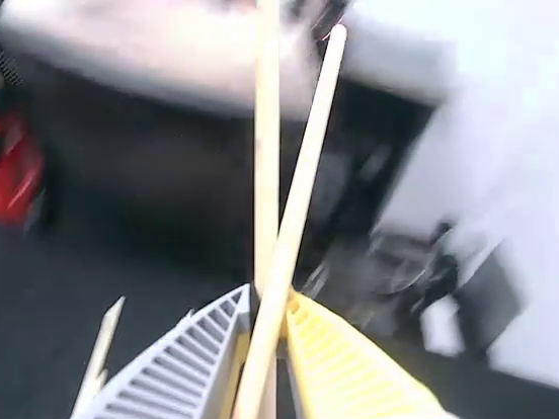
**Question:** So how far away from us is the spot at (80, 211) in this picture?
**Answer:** 63.2 cm

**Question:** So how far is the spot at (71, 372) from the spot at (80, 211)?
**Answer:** 27.0 cm

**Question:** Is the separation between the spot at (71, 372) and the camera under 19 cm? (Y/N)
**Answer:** N

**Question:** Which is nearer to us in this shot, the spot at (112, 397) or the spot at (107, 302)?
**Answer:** the spot at (112, 397)

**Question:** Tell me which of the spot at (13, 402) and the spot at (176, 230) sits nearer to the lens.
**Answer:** the spot at (13, 402)

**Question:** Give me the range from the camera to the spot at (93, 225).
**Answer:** 64.3 cm

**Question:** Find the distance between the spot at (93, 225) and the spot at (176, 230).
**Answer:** 11.5 cm

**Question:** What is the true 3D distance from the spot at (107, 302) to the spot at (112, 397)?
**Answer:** 44.0 cm

